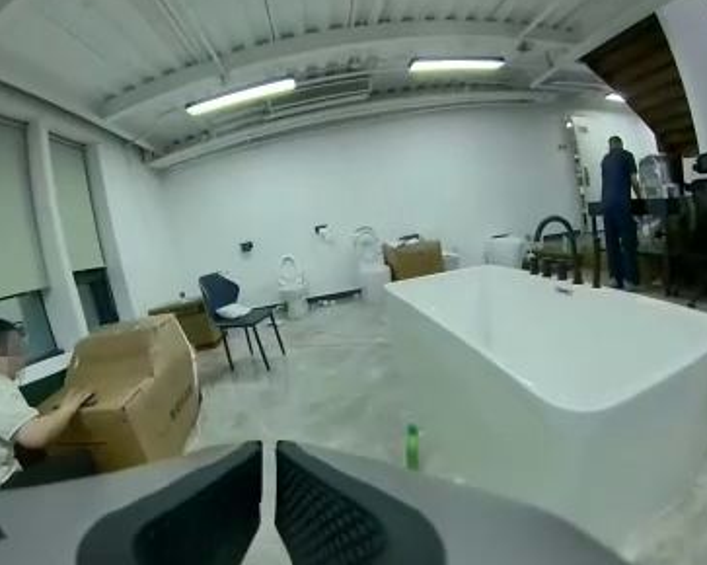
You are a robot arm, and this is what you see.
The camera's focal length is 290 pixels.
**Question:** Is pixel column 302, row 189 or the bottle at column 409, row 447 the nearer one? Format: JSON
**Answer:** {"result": "bottle at column 409, row 447"}

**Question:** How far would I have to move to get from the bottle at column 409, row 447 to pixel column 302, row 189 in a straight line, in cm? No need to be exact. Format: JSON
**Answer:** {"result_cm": 396}

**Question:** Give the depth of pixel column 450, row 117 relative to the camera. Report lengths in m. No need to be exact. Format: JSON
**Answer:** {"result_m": 4.48}

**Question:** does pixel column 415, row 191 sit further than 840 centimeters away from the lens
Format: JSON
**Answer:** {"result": false}

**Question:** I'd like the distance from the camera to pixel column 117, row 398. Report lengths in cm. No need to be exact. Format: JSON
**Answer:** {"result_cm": 89}

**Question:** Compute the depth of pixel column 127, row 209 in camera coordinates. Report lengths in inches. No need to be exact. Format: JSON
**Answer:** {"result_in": 111}

